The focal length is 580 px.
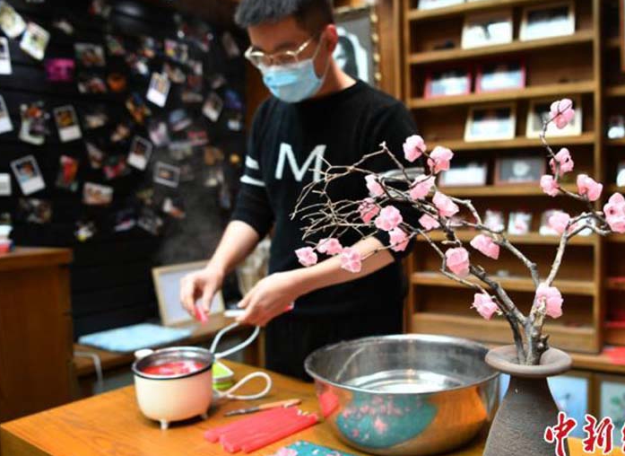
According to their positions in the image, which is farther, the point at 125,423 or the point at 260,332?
the point at 260,332

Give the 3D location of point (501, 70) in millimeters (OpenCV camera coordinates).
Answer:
(953, -792, 2908)

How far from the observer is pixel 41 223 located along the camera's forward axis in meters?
2.64

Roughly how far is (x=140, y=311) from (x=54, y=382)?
94 cm

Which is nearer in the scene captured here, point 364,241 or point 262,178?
point 364,241

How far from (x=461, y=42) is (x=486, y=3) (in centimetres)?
27

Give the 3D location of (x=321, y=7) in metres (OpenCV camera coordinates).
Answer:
(0.02, -0.57, 1.49)

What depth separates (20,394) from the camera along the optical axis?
2021mm

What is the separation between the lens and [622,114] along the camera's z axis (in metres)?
2.71

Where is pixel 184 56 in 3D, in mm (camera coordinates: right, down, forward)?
(-731, -979, 3304)

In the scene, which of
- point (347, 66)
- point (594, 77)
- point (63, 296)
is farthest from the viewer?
point (347, 66)

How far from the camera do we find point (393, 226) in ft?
2.47

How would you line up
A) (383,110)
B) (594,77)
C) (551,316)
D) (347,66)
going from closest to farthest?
(551,316), (383,110), (594,77), (347,66)

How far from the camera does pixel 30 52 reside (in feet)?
8.50

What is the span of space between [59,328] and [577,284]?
2211mm

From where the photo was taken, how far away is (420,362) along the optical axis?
120 cm

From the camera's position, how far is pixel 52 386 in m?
2.14

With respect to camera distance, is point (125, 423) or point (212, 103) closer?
point (125, 423)

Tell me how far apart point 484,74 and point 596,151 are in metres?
0.71

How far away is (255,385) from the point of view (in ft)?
4.58

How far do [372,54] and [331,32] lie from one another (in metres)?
1.71

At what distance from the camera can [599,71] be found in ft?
8.28

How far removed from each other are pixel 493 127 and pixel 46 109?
7.05 ft
